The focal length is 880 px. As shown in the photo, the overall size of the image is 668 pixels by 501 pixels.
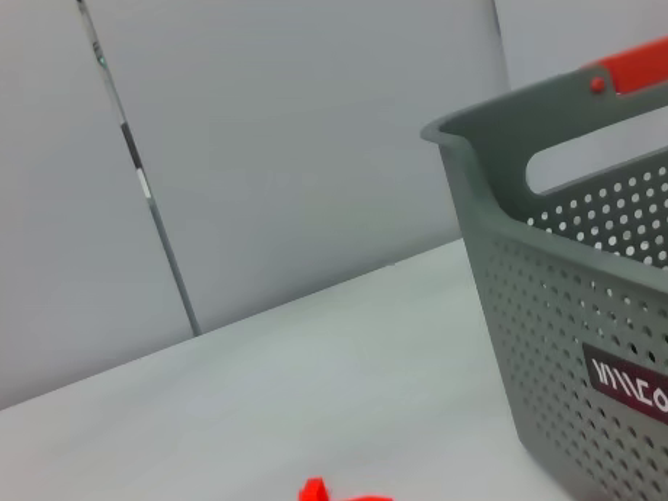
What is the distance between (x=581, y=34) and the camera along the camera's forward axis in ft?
2.518

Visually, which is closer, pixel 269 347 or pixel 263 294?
pixel 269 347

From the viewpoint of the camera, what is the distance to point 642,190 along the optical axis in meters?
0.544

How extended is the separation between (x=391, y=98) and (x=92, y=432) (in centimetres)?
42.6

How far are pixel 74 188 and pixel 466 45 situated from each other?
409 mm

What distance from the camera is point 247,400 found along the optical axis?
68.9 centimetres

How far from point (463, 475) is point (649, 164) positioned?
0.218 meters

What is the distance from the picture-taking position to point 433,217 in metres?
0.924

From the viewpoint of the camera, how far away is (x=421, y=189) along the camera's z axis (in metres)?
0.913

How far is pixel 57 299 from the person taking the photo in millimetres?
848

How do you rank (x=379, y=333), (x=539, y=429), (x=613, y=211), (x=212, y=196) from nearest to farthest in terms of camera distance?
(x=539, y=429)
(x=613, y=211)
(x=379, y=333)
(x=212, y=196)

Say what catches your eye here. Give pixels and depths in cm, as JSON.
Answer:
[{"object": "storage bin", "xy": [649, 314], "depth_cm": 32.2}]

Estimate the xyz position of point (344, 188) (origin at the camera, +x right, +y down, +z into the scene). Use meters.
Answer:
(0.011, -0.064, 0.892)

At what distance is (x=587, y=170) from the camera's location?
0.838 metres

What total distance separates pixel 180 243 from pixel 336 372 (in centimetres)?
25.2

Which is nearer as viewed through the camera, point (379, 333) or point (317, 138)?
point (379, 333)

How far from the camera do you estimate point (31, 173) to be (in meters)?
0.811

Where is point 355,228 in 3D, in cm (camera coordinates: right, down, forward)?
(2.2, -2.2, 90.6)
